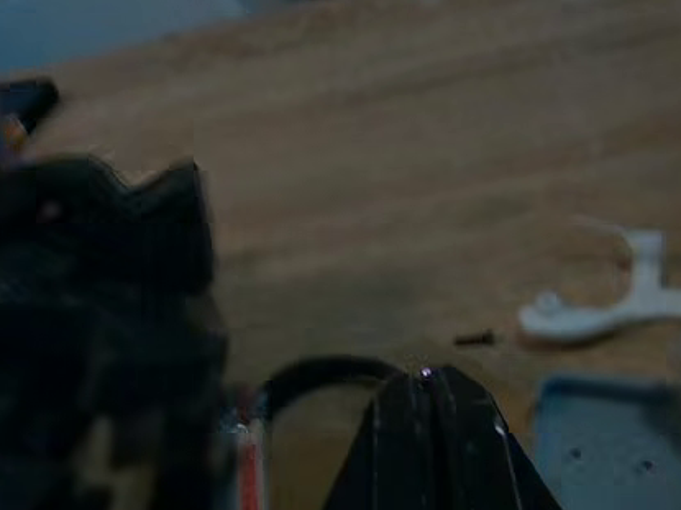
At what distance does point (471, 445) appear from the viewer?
0.081 m

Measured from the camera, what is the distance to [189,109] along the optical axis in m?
0.443

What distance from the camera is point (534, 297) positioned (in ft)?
0.814

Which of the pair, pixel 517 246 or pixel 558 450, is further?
pixel 517 246

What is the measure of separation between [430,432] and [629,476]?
119 millimetres

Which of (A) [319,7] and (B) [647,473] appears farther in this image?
(A) [319,7]

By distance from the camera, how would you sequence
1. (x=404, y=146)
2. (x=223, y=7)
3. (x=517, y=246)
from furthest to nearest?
(x=223, y=7) > (x=404, y=146) > (x=517, y=246)

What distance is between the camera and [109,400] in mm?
161

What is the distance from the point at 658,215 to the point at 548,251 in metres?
0.045

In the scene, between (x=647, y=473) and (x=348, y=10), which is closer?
(x=647, y=473)

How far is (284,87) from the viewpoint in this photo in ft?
1.413

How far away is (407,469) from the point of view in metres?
0.078

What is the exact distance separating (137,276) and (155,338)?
2.1cm

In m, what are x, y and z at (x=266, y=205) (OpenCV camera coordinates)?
(-0.036, -0.024, 0.339)

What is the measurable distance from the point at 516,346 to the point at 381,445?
0.521 ft

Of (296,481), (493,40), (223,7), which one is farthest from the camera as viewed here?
(223,7)

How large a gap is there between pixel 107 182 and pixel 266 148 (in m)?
0.206

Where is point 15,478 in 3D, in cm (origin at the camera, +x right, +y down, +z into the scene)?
(-8.1, 5.6, 16.5)

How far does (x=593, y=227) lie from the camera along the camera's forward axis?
26.7 cm

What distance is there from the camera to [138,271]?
0.181 m

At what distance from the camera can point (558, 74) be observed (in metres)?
0.361

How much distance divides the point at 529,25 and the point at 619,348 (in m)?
0.256

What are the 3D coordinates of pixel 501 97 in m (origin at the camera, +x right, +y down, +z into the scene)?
(0.086, -0.083, 0.359)
